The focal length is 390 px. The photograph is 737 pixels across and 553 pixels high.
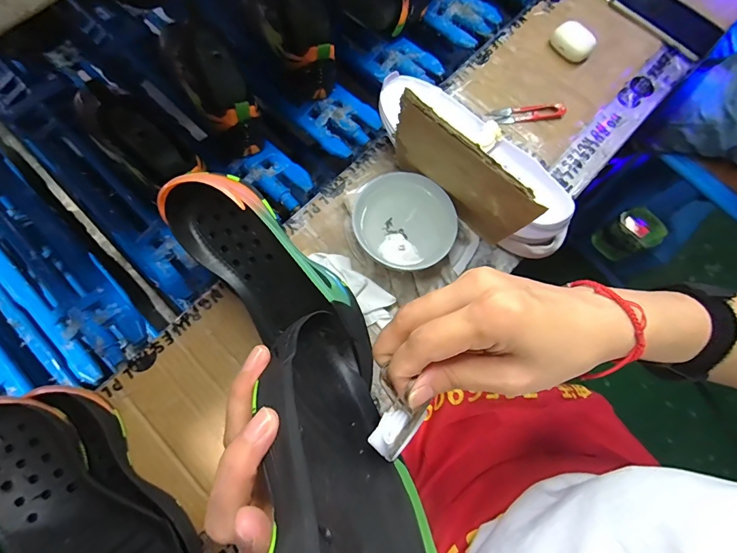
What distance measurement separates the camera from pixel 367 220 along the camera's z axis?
44.6 cm

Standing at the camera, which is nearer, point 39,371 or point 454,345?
point 454,345

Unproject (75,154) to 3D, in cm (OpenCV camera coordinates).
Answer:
(-40.2, -16.8, 52.2)

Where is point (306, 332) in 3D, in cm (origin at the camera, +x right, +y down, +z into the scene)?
(-4.4, 3.9, 27.2)

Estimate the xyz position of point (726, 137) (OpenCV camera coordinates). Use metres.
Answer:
(0.646, -0.252, 0.691)

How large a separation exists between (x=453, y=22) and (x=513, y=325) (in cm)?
61.1

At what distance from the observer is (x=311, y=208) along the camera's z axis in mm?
472

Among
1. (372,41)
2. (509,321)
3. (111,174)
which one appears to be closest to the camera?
(509,321)

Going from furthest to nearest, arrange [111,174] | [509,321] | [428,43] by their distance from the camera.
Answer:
1. [428,43]
2. [111,174]
3. [509,321]

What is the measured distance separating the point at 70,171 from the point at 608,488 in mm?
672

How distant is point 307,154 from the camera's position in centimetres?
73.3

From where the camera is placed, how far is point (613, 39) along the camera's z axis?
0.559m

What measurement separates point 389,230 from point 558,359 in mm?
271

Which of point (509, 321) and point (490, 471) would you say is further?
point (490, 471)

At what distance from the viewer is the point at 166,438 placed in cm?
40.9

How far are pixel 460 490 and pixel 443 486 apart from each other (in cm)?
2.1

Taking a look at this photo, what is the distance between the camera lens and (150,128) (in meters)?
0.413

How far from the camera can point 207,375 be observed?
42.6cm

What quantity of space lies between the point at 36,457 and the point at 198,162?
1.089 ft

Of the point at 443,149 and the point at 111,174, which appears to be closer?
the point at 443,149

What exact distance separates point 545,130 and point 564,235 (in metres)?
0.172

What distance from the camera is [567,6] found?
577mm

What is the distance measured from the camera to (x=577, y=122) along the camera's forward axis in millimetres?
519
